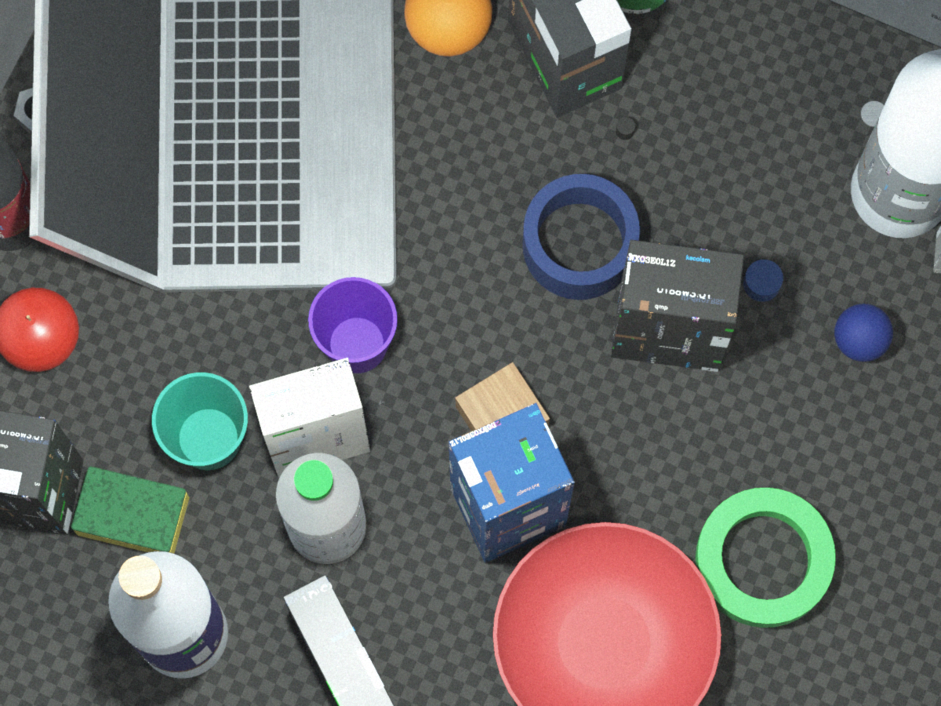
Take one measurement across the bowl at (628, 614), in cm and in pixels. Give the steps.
Actual size ≈ 18.4 cm
Opposite edges: (495, 614), (717, 614)
Size in pixels = 717 − 495 = 222 px
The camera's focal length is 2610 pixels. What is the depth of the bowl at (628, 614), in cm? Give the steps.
Distance from the camera = focal length × actual size / size in pixels = 2610 × 18.4 / 222 = 216.3 cm
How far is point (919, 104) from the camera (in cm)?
204.9
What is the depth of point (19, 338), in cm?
220.5
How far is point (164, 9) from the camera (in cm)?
232.9
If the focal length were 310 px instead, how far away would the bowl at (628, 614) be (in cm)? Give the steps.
Distance from the camera = focal length × actual size / size in pixels = 310 × 18.4 / 222 = 25.7 cm
